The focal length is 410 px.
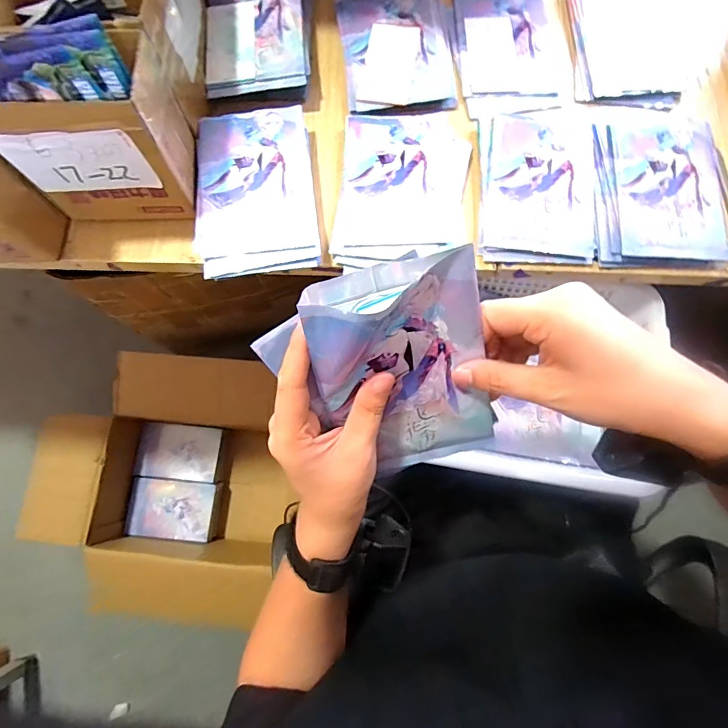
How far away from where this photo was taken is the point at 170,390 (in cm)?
103.0

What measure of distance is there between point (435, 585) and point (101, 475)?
843 millimetres

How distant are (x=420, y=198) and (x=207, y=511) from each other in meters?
0.931

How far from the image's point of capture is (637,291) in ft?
1.675

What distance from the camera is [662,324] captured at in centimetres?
50.2

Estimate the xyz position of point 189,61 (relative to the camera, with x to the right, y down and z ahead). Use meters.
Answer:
(-0.191, -0.331, 0.451)

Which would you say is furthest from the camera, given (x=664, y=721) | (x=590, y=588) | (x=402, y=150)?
(x=402, y=150)

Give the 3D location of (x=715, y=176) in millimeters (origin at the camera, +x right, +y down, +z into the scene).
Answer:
(400, -214, 470)

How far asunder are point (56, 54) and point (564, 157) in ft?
1.618

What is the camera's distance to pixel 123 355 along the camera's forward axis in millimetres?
969

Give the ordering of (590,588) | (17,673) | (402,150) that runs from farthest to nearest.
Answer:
(17,673) → (402,150) → (590,588)

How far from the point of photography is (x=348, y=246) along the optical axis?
0.461 meters

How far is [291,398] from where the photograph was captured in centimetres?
26.2

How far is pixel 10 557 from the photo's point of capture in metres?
1.366

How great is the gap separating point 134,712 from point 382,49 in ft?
4.814

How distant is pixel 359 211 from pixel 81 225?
319 millimetres

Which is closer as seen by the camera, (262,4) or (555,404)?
(555,404)

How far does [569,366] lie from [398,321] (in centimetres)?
10.6

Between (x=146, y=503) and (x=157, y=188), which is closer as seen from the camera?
(x=157, y=188)

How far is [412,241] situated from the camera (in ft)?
1.501

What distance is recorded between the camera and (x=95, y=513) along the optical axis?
0.928 meters

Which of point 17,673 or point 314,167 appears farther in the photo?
point 17,673

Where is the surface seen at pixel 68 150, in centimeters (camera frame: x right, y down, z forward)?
(-27.7, -20.0, 38.6)
